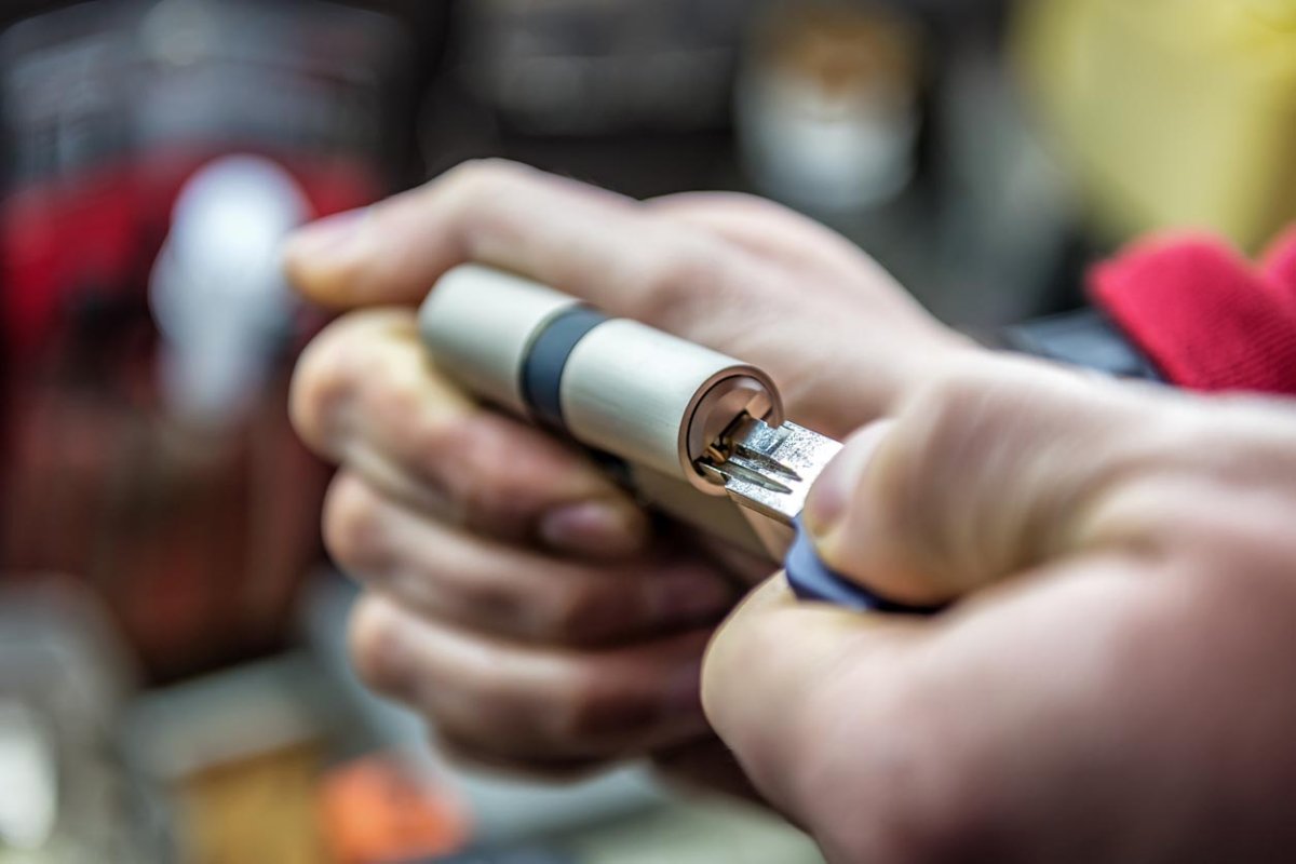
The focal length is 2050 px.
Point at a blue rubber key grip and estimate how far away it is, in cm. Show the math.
Location: (832, 583)
Edges: (784, 558), (931, 615)
Apparent size = sqrt((931 - 784)**2 + (615 - 558)**2) = 158 px
True size ~ 1.9 cm
Distance = focal length * true size / apparent size = 2050 * 1.9 / 158 = 24.7 cm
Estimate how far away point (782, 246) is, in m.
0.376
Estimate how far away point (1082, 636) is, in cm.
20.9
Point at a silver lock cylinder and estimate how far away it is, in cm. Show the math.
Location: (591, 370)
Edges: (422, 309), (780, 422)
Apparent size = sqrt((780 - 422)**2 + (422 - 309)**2) = 375 px
True size ~ 5.5 cm
Distance = focal length * true size / apparent size = 2050 * 5.5 / 375 = 30.1 cm
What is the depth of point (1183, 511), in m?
0.211
